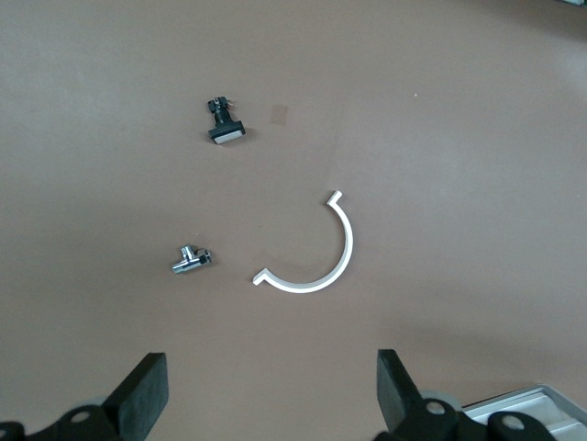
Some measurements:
Query: Give the pixel coordinates of a metal pipe fitting.
Result: 191,260
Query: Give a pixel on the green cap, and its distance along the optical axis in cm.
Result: I can't find the green cap in this picture.
